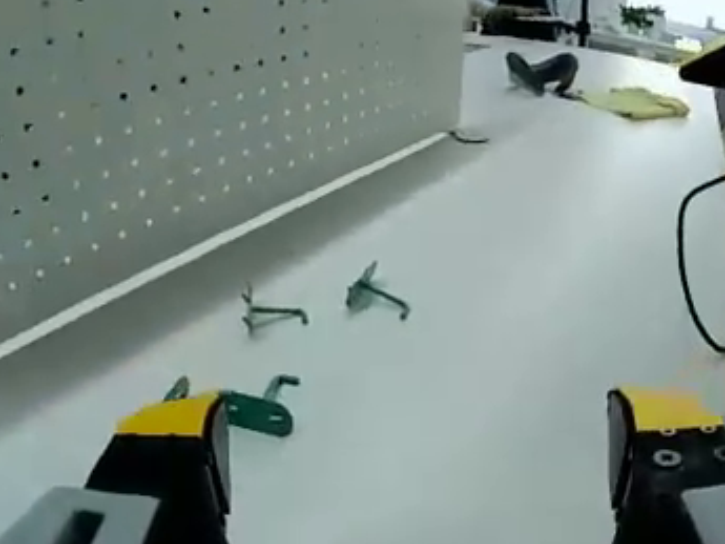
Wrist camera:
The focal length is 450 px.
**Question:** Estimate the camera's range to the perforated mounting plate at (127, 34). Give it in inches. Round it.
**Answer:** 10 inches

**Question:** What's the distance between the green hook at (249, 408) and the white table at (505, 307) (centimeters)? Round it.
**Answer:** 19 centimeters

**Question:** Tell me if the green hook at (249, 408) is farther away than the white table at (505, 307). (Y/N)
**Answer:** N

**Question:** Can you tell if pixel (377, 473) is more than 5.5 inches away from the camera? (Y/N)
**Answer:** Y

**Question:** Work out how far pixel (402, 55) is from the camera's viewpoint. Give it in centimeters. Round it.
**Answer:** 48 centimeters

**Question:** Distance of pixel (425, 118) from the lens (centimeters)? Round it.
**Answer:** 57 centimeters

